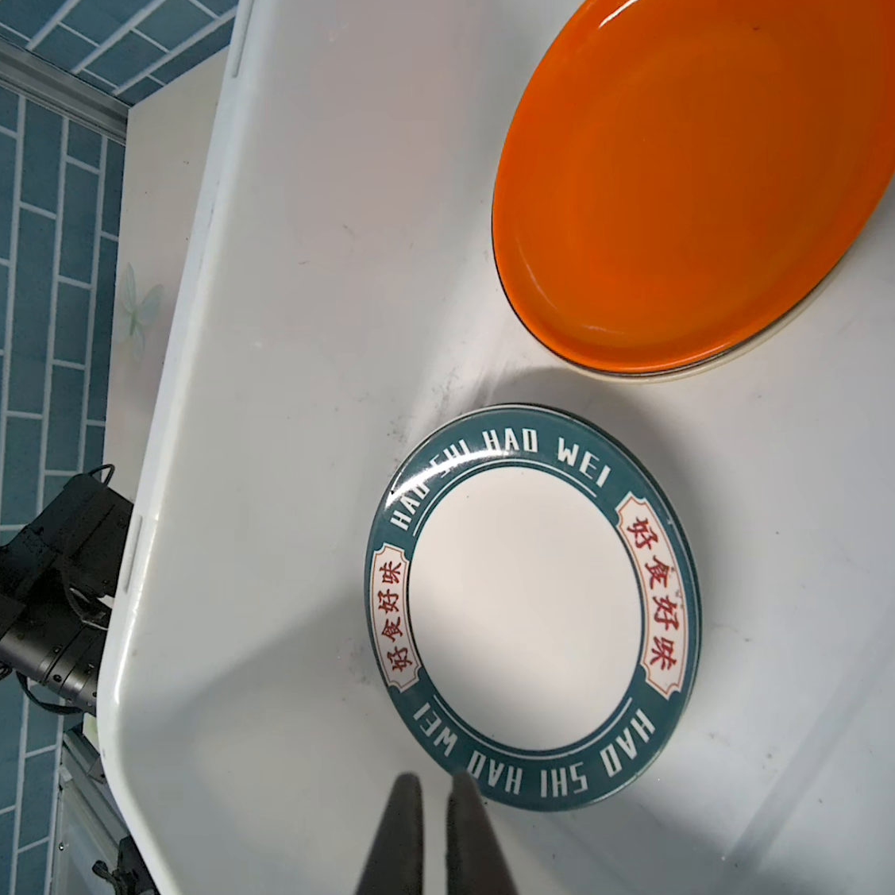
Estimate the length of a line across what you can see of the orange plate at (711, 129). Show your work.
Actual span ≈ 14.7 cm
Edge pixels: (495, 185), (886, 185)
Span in pixels = 886 - 495 = 391 px
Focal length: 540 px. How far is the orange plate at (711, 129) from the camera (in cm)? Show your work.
Distance = focal length · actual span / span in pixels = 540 · 14.7 / 391 = 20.3 cm
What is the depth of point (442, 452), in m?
0.291
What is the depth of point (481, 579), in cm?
29.4
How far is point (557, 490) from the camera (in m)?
0.265
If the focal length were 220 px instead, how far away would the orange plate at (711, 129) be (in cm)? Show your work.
Distance = focal length · actual span / span in pixels = 220 · 14.7 / 391 = 8.3 cm
